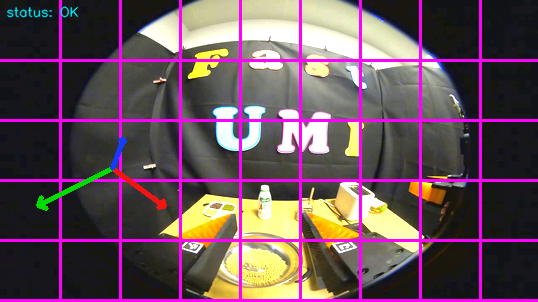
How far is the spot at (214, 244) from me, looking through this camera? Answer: It's about 0.075 meters away.
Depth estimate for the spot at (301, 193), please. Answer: 0.856 meters, roughly.
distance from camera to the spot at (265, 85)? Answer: Maybe 0.771 meters.
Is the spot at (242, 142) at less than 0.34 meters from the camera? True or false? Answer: false
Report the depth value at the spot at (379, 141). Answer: Depth: 0.828 meters.
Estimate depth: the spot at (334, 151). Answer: It's roughly 0.832 meters from the lens.
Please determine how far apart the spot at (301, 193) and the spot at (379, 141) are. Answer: That's roughly 0.809 meters.
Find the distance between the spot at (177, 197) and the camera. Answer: The spot at (177, 197) sits about 0.785 meters away.
